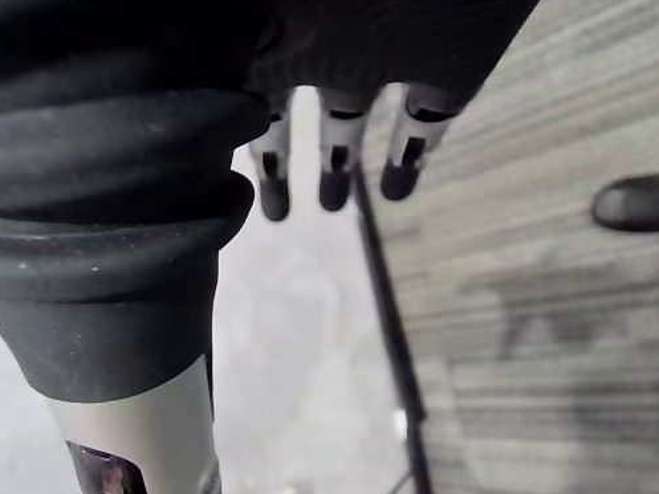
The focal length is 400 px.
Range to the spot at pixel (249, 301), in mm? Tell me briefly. The depth is 419 mm.
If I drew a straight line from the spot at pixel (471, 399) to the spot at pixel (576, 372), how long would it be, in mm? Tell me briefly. The distance is about 145 mm.
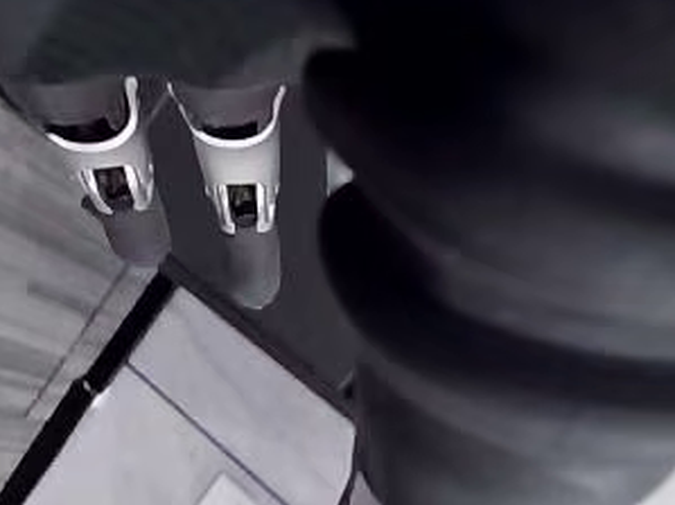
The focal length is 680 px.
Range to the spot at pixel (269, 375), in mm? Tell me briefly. The depth is 1080 mm.
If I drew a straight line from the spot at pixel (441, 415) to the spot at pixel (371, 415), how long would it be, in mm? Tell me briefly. The distance is about 21 mm.
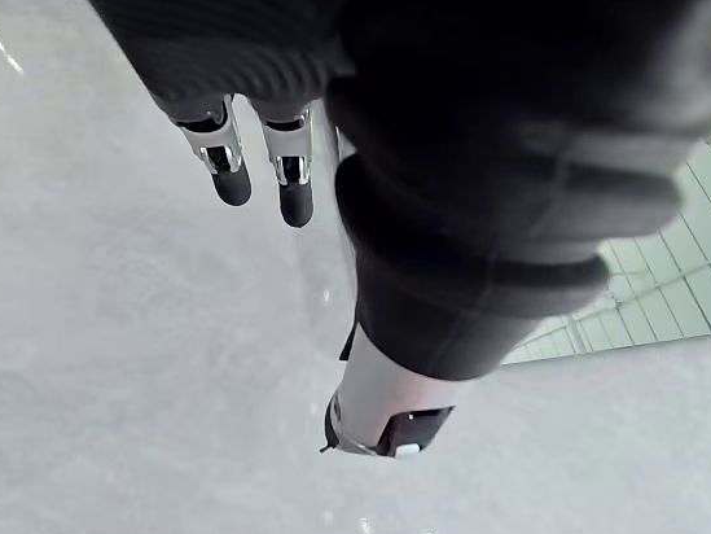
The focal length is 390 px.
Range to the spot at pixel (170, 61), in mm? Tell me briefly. The depth is 77 mm.
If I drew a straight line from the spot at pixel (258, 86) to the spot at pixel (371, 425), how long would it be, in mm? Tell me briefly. The distance is about 84 mm.
